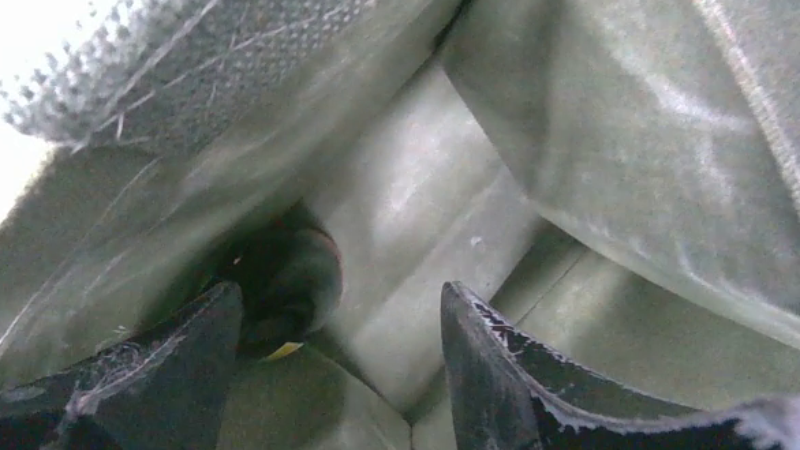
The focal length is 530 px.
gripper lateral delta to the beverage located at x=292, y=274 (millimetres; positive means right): -32
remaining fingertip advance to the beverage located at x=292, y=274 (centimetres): 7.9
